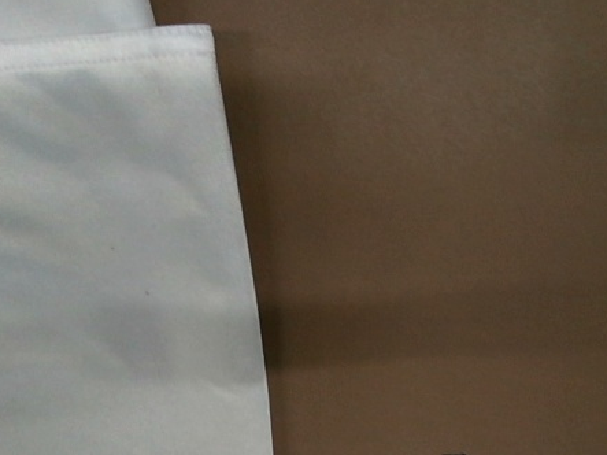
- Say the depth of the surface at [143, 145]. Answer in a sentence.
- By my estimate, the surface at [143, 145] is 22.2 cm from the camera.
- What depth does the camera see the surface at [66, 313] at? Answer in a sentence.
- The range from the camera to the surface at [66, 313] is 23.7 cm.
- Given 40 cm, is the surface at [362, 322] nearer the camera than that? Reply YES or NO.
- YES
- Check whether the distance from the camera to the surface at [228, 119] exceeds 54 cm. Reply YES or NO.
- NO
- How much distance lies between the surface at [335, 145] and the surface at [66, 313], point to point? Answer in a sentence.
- The surface at [335, 145] and the surface at [66, 313] sit about 14.0 cm from each other.
